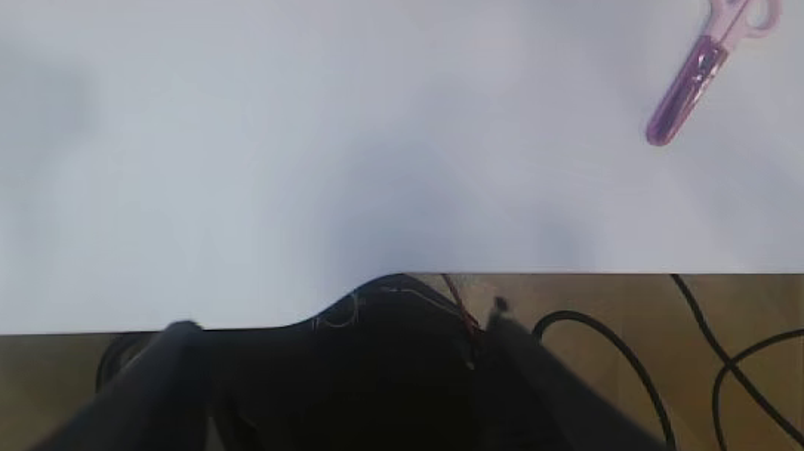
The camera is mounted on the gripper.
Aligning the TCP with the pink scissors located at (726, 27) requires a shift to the right.
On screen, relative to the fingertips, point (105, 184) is higher.
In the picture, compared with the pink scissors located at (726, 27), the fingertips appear lower.
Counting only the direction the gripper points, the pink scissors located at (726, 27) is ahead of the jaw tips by 0.319 meters.
